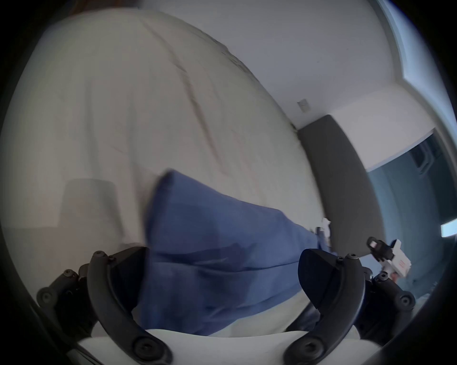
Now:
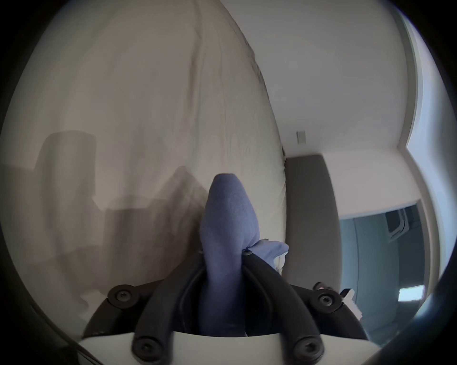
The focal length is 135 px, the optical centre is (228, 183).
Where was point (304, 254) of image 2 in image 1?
[346, 219]
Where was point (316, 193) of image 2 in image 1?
[338, 155]
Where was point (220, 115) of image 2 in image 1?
[228, 136]
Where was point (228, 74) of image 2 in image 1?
[214, 85]
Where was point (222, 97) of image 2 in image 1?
[221, 114]
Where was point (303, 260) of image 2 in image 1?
[347, 225]
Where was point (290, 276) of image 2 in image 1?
[338, 245]
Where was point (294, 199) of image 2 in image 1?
[320, 168]
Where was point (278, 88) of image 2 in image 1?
[261, 67]
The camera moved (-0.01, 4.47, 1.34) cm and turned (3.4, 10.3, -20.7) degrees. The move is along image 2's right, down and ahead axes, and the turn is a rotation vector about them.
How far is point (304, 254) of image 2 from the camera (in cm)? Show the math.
Match in image 1: (346, 219)
Lens distortion: too large to triangulate
Depth ≈ 87.6 cm
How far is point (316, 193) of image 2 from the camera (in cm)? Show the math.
Match in image 1: (338, 155)
Lens distortion: too large to triangulate
Depth ≈ 113.5 cm
